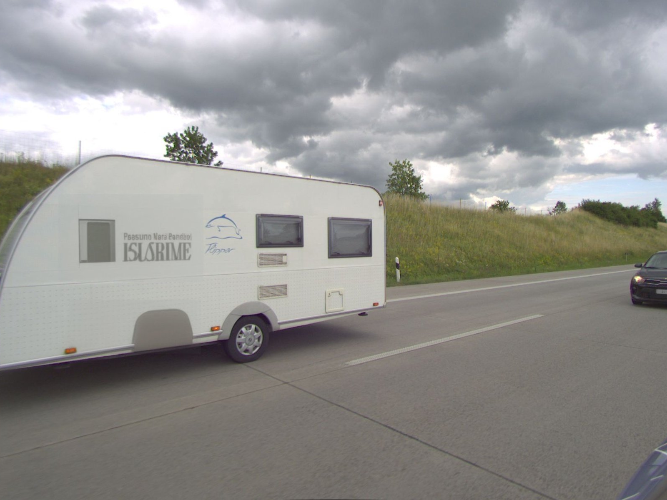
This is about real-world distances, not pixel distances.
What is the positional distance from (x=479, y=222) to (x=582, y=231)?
24660mm

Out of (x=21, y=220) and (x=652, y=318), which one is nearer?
(x=21, y=220)

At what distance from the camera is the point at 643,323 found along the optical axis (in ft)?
26.7

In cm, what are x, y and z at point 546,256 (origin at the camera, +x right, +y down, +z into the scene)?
(1815, 49, 3510)

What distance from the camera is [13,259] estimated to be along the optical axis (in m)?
4.85

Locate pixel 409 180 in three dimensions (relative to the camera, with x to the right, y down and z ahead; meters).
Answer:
(8.49, -7.40, 45.70)

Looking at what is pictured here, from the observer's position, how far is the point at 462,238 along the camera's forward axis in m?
31.5

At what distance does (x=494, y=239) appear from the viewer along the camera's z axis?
33947 millimetres

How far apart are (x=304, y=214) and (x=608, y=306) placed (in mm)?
8746

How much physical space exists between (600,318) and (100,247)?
9.17m

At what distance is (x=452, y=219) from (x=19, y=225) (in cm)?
3435

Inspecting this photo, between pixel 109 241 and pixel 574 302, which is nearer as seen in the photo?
pixel 109 241

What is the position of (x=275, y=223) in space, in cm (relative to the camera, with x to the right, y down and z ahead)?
(-79, -36, 567)

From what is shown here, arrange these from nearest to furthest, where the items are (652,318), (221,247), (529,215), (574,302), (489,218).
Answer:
(221,247) < (652,318) < (574,302) < (489,218) < (529,215)

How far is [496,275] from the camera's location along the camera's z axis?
2133 centimetres

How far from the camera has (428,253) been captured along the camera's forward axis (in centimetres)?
2499

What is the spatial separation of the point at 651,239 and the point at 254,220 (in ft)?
305

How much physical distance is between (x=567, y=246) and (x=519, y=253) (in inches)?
497

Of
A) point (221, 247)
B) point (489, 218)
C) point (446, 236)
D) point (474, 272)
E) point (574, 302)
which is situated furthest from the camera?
point (489, 218)

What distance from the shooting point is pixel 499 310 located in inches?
378

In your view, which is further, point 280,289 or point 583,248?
point 583,248

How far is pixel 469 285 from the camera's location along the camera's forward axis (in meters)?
16.1

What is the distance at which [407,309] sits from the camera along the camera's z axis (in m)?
9.88
